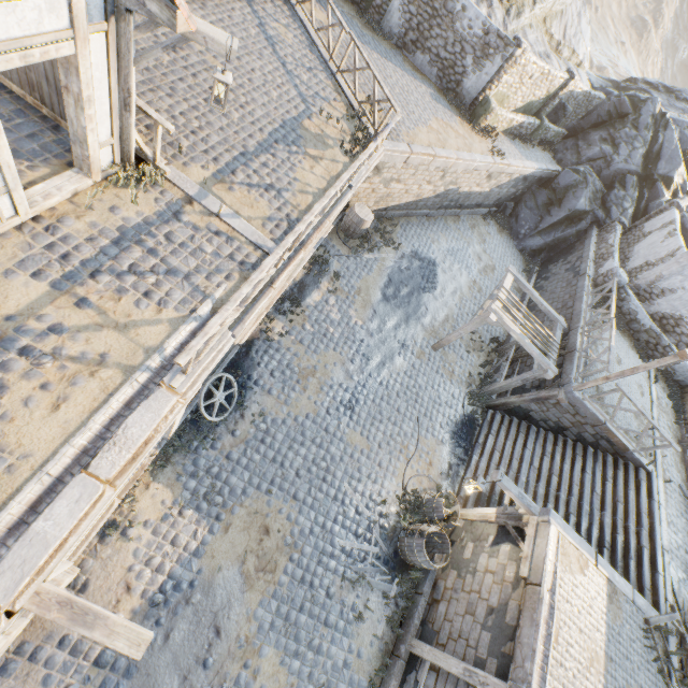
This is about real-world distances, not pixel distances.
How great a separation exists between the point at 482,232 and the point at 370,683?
20026 mm

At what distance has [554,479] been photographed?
1145cm

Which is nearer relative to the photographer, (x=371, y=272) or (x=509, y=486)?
(x=509, y=486)

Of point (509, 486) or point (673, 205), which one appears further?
point (673, 205)

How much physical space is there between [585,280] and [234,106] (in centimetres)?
1577

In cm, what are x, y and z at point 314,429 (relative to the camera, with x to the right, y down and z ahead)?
(-85, 245, 986)

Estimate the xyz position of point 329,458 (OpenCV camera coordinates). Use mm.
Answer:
(-410, 3235, 9719)

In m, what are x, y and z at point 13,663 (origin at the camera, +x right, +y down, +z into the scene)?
(-5.41, 5.23, 5.62)

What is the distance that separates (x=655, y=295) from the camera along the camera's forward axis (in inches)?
580

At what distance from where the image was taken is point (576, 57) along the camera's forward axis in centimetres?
2345

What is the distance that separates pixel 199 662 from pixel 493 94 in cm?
2333

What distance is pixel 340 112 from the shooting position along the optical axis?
37.3ft

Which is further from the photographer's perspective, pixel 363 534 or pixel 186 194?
pixel 363 534

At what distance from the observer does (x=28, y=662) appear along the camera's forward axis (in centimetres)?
570

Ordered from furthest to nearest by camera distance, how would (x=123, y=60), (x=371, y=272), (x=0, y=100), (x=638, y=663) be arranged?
(x=371, y=272) → (x=638, y=663) → (x=0, y=100) → (x=123, y=60)

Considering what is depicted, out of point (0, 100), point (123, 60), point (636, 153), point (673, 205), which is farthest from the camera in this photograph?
point (636, 153)

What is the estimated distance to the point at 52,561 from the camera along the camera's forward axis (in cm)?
402

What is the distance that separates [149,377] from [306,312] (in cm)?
658

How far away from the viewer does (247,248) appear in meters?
7.25

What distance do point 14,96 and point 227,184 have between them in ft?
12.2

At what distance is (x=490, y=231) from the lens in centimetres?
2050

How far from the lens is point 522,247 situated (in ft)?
68.9

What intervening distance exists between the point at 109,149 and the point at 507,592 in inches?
481
